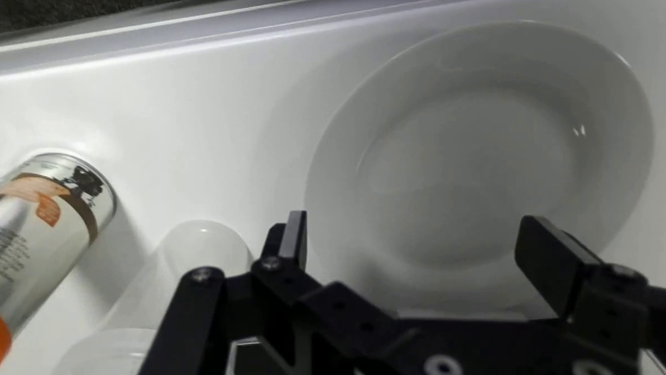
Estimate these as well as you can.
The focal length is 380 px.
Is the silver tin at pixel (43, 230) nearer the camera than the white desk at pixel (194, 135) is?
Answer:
yes
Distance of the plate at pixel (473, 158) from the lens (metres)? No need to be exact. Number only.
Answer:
0.28
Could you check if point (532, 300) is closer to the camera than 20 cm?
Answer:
no
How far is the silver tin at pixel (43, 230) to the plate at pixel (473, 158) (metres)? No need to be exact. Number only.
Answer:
0.29
